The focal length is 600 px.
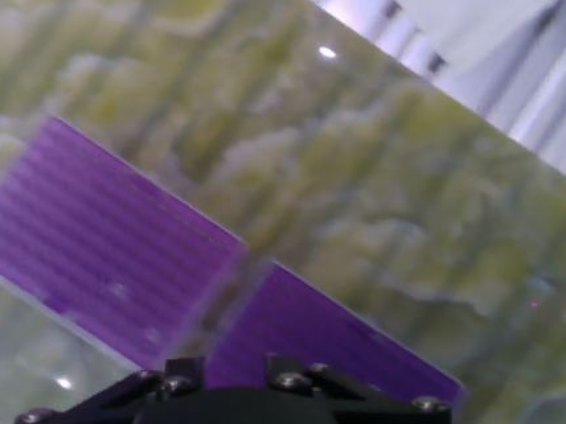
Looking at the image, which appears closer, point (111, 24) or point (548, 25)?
point (111, 24)

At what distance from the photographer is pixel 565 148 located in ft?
1.198

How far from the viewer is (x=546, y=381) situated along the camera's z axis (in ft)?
1.190

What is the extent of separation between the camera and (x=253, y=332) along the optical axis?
0.298 meters

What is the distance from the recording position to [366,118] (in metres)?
0.350

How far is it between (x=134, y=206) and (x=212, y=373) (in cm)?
9.1

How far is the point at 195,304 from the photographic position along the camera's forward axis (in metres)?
0.296

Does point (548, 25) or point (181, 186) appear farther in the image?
point (548, 25)

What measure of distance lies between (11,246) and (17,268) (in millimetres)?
12

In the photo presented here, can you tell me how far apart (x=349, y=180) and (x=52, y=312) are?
17.8 cm

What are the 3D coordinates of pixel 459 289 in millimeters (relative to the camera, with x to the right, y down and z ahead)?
(102, 45, 357)

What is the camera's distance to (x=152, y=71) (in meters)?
0.337

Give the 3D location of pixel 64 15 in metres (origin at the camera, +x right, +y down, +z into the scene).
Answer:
(-0.124, -0.112, 0.331)

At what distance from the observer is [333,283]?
0.349m

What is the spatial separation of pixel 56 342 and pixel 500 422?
0.855ft

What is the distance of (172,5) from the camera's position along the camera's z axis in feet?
1.106

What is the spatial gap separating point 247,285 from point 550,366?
0.601 ft

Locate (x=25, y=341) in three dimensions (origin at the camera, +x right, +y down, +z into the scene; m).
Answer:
(-0.146, 0.073, 0.332)

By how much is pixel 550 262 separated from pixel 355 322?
0.136 meters

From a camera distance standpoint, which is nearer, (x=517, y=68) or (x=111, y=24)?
(x=111, y=24)

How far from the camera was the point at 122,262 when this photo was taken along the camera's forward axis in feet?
0.960
